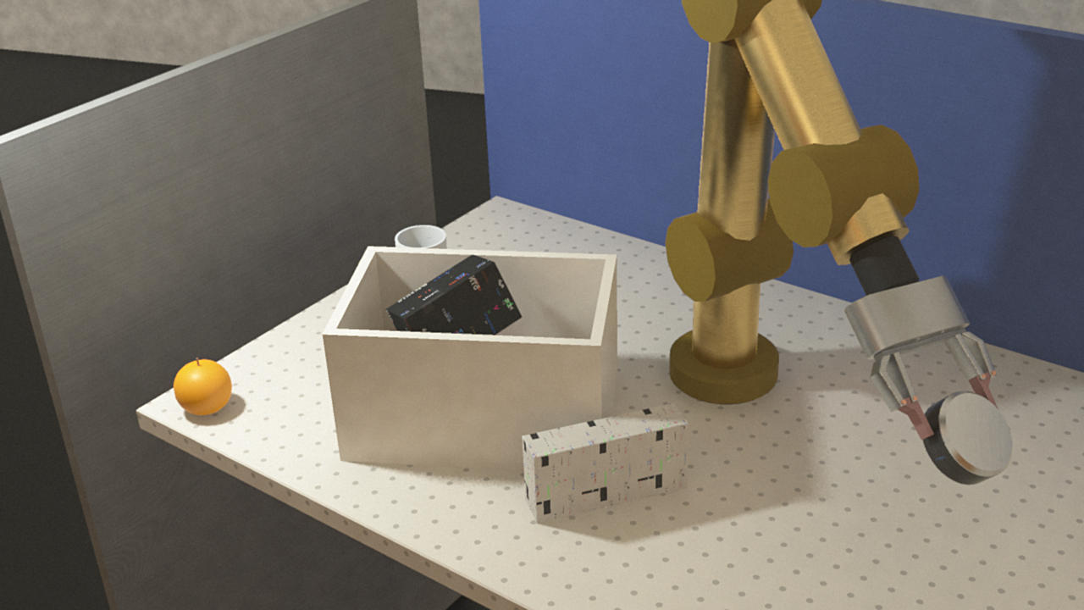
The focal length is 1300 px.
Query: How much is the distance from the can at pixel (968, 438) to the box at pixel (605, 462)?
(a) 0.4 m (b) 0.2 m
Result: a
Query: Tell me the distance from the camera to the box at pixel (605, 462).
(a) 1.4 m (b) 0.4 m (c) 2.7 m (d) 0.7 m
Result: a
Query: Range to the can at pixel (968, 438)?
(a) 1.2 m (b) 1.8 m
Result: a
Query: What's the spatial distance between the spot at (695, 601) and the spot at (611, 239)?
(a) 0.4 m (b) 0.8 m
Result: b
